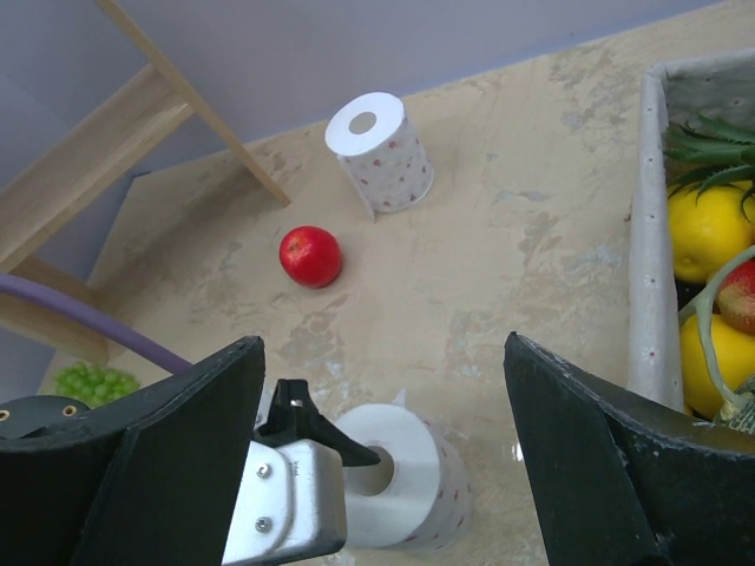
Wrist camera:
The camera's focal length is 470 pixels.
- Discarding the one that sits higher in the picture, which of the bare white roll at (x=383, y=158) or the red apple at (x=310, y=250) is kept?
= the red apple
- If you slide a card upward over the picture from the bottom, which of the red apple or the bare white roll disappears later?
= the bare white roll
